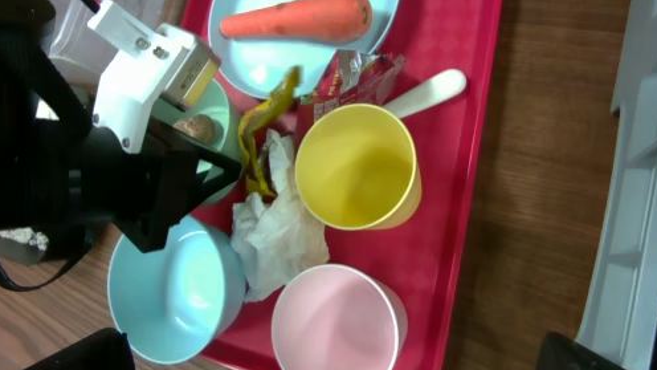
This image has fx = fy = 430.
Depth of the spot at (286, 138) from the viewer?
[A] 0.638 m
[B] 0.304 m
Answer: [B] 0.304 m
Depth of the spot at (244, 72) from the viewer?
[A] 0.407 m
[B] 0.202 m
[C] 0.287 m
[D] 0.143 m
Answer: [A] 0.407 m
Depth of the spot at (311, 130) from the viewer?
[A] 0.152 m
[B] 0.267 m
Answer: [B] 0.267 m
Depth of the spot at (603, 353) from the viewer?
[A] 0.207 m
[B] 0.106 m
Answer: [A] 0.207 m
Depth of the spot at (457, 171) from the viewer?
[A] 0.315 m
[B] 0.052 m
[C] 0.172 m
[D] 0.094 m
Answer: [A] 0.315 m
Depth of the spot at (90, 322) from the viewer?
[A] 0.700 m
[B] 0.251 m
[C] 1.169 m
[D] 0.420 m
Answer: [D] 0.420 m
